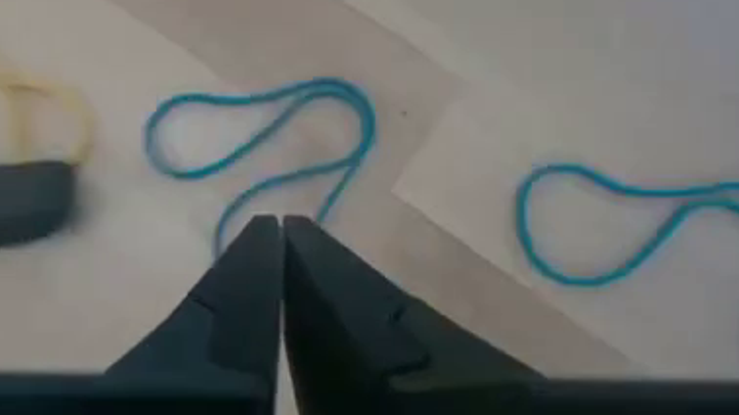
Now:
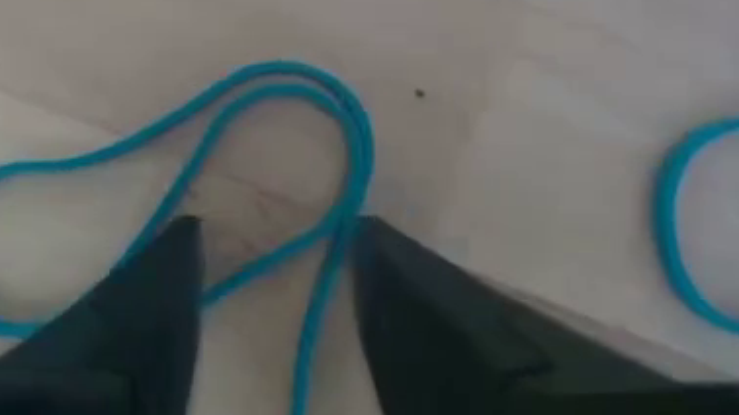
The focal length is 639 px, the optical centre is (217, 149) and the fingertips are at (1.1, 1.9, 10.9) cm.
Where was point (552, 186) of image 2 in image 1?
[464, 175]
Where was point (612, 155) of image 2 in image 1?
[498, 169]
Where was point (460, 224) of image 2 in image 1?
[412, 180]
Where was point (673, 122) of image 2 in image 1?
[531, 161]
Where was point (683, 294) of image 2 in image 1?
[529, 249]
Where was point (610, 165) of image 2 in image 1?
[496, 173]
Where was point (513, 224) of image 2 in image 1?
[440, 188]
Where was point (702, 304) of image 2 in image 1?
[539, 256]
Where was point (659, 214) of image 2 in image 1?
[519, 206]
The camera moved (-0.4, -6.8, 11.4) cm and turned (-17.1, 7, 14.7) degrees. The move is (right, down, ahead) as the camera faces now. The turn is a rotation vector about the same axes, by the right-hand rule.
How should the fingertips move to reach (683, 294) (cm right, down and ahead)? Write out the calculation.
Same point in image 1: (529, 249)
Lens distortion: small
Corrected for the turn = (529, 249) rotated by (17.1, -7, -14.7) degrees = (432, -12)
Disparity in y = -12 - 294 = -306 px
Pixels from centre = -12 - 149 = -161 px
Depth = (focal length × move down - pixels from centre × move ahead) / disparity = (639 × (-6.8) - (-161) × 11.4) / (-306) = (-4345.2 - (-1835.4)) / (-306) = -2509.8 / (-306) = 8.2 cm
Right of the camera = (x - centre x) × depth / focal length = (683 - 217) × 8.2 / 639 = 6.0 cm
Down from the camera = (y - centre y) × depth / focal length = (294 - 149) × 8.2 / 639 = 1.9 cm
From the fingertips = (right, down, depth) - fingertips = (6.0, 1.9, 8.2) - (1.1, 1.9, 10.9) = (4.9, 0.0, -2.7) cm
Between the fingers? no
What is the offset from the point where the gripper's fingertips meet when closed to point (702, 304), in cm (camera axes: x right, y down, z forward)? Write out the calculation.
Same point in image 1: (539, 256)
Lens distortion: small
Corrected for the turn = (539, 256) rotated by (17.1, -7, -14.7) degrees = (442, -7)
Disparity in y = -7 - 304 = -311 px
Pixels from centre = -7 - 149 = -156 px
Depth = (focal length × move down - pixels from centre × move ahead) / disparity = (639 × (-6.8) - (-156) × 11.4) / (-311) = (-4345.2 - (-1778.4)) / (-311) = -2566.8 / (-311) = 8.3 cm
Right of the camera = (x - centre x) × depth / focal length = (702 - 217) × 8.3 / 639 = 6.3 cm
Down from the camera = (y - centre y) × depth / focal length = (304 - 149) × 8.3 / 639 = 2.0 cm
From the fingertips = (right, down, depth) - fingertips = (6.3, 2.0, 8.3) - (1.1, 1.9, 10.9) = (5.2, 0.1, -2.6) cm
Between the fingers? no
